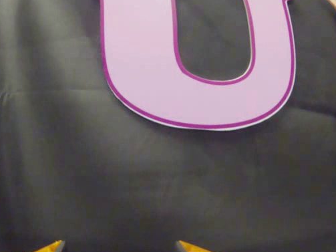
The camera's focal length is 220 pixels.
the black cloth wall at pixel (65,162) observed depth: 23.8 centimeters.
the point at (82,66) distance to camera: 23.9 centimeters.
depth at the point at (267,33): 22.9 centimeters.
